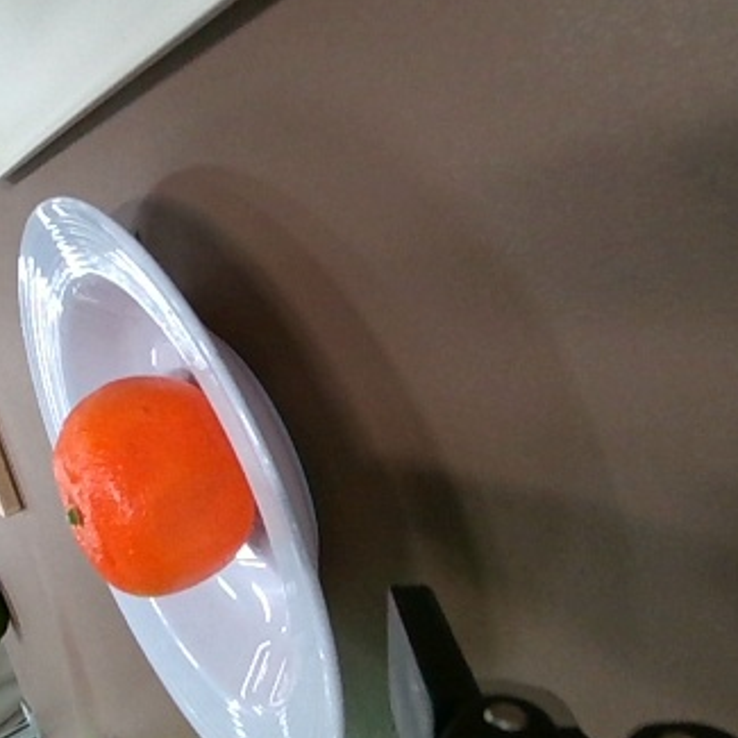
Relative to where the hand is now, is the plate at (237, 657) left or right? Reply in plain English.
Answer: In this image, the plate at (237, 657) sits on the gripper's right.
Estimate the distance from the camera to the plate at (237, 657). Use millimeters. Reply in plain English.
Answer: The picture puts the plate at (237, 657) at a depth of 322 mm.
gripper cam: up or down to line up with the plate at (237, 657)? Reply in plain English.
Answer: Per the wrist feed, pointing the jaws at the plate at (237, 657) needs a move down.
